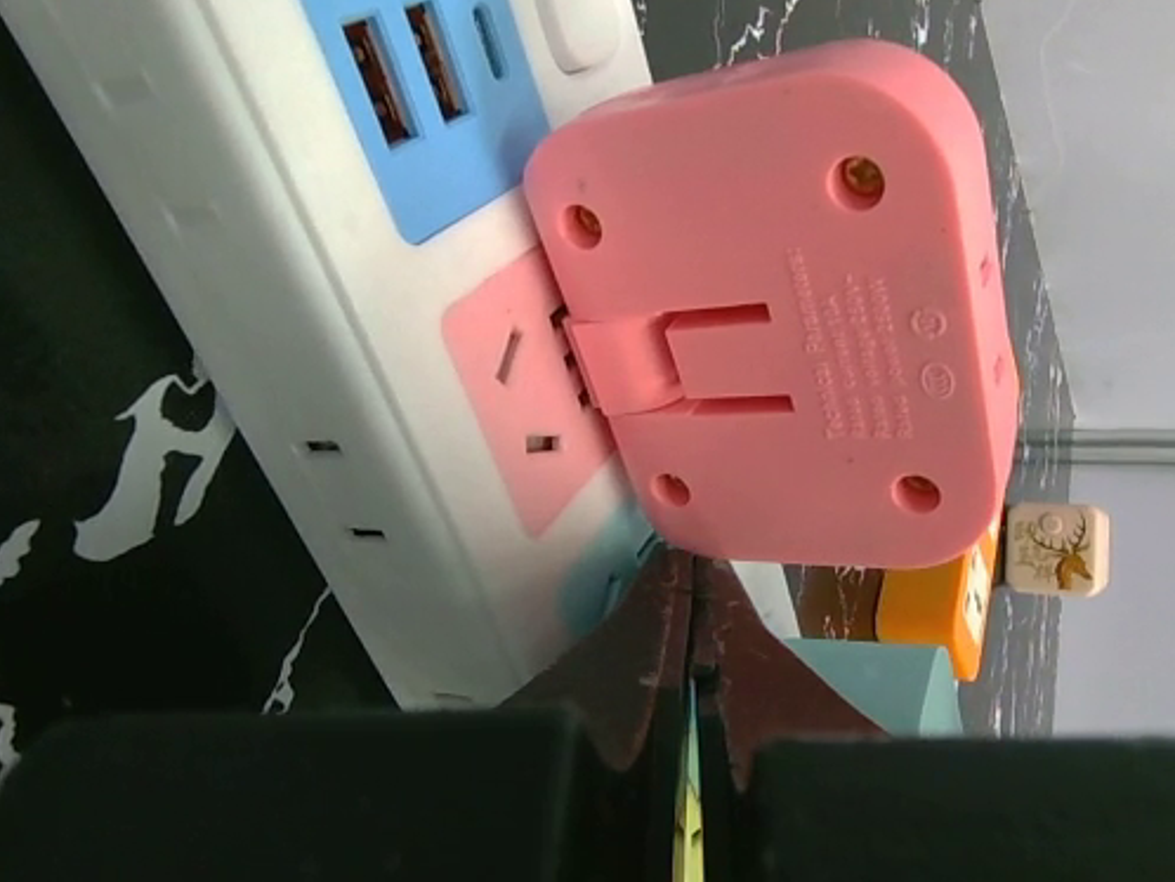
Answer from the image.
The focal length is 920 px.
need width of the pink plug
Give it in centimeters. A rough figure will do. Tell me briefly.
In reality, the pink plug is 6 cm wide.

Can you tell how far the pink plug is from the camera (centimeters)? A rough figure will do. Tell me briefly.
Along the camera's viewing axis, the pink plug is 11 cm out.

